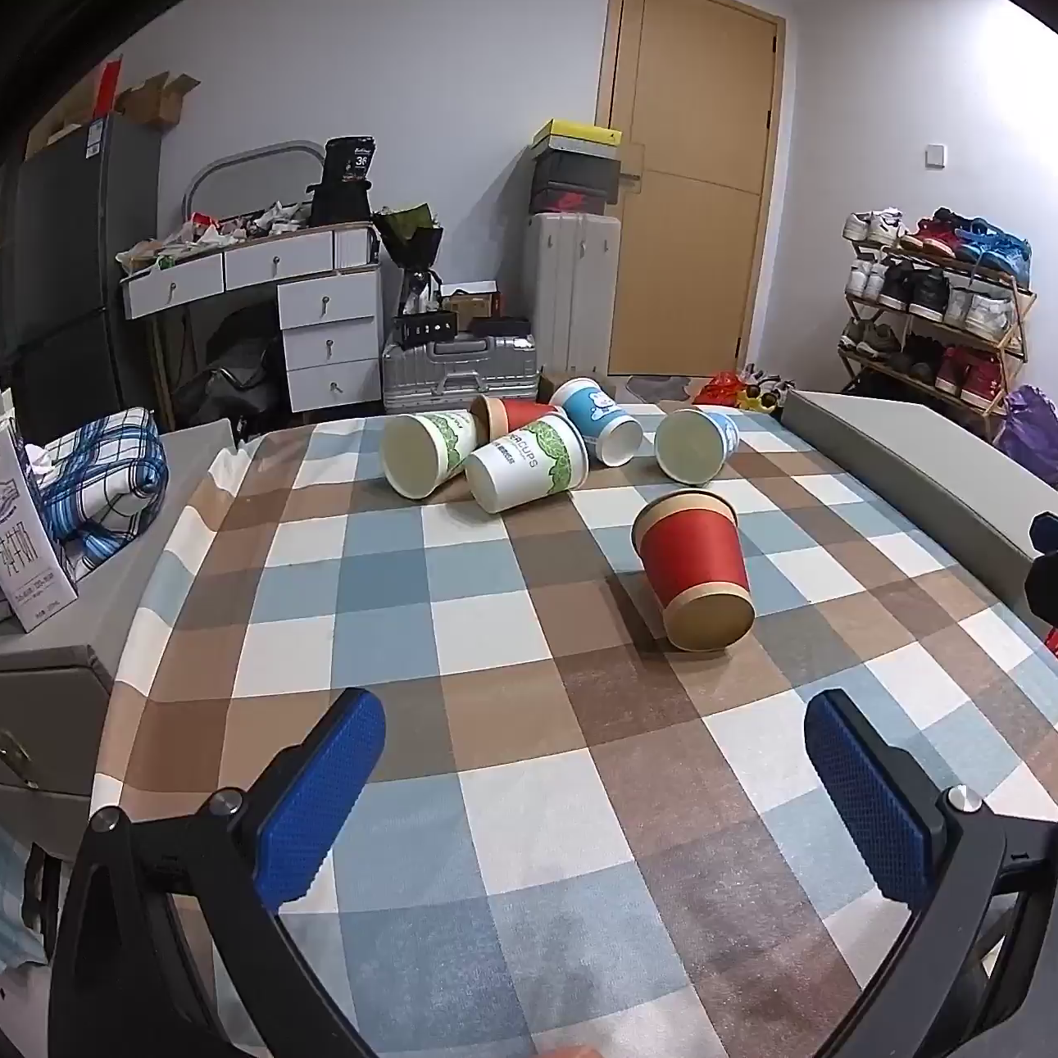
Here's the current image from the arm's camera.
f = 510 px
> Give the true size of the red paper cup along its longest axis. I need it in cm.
10.0 centimetres
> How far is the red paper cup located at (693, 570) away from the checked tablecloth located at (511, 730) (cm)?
12.8 centimetres
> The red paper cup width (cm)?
5.8 centimetres
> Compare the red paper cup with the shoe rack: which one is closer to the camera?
The red paper cup
